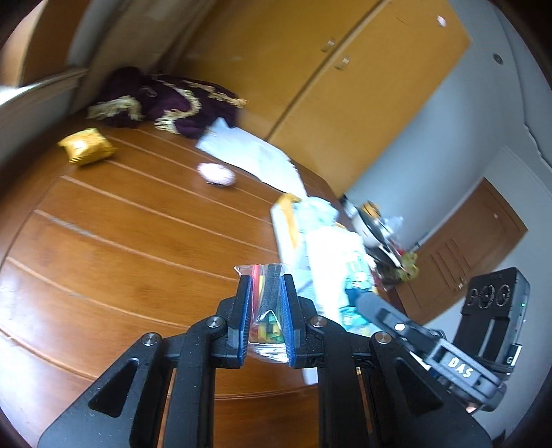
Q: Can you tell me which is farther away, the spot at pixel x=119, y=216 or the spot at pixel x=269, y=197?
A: The spot at pixel x=269, y=197.
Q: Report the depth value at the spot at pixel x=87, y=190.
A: 18 cm.
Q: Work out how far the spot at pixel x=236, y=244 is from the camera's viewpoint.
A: 27 cm.
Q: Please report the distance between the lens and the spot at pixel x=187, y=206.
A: 27 cm.
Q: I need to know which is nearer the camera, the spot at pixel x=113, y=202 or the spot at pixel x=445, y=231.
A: The spot at pixel x=113, y=202.
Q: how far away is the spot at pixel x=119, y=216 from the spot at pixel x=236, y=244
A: 15 cm.
